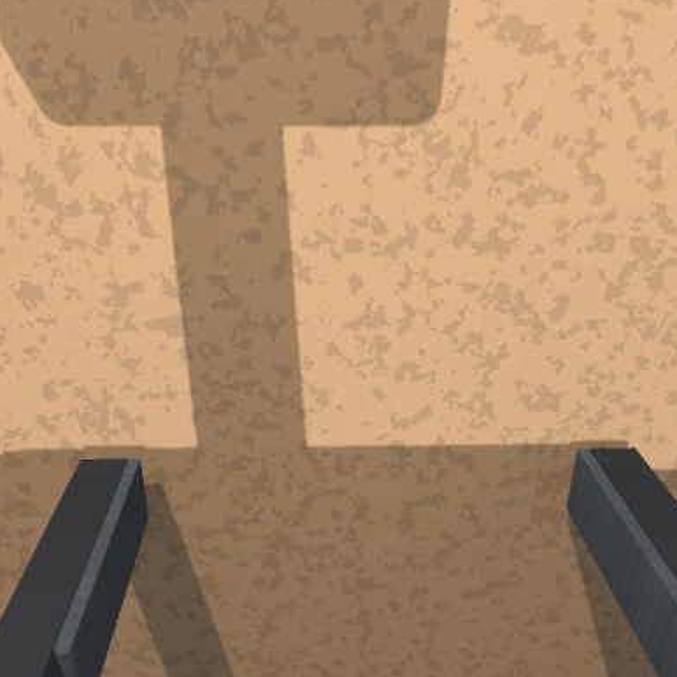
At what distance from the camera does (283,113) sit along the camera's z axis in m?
0.10

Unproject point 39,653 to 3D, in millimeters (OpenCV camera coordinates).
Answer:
(-38, 40, 82)

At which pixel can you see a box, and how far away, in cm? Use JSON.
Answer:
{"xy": [320, 277], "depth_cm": 10.8}

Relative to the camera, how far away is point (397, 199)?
102 mm

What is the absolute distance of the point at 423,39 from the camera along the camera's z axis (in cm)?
9.2

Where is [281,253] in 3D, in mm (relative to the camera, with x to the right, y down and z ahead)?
(-10, -15, 106)

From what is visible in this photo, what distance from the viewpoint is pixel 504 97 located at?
96 mm

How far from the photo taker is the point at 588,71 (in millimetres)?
95

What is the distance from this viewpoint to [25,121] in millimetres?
95

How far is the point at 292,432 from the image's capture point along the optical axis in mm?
121

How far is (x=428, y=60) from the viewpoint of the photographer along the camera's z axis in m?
0.09
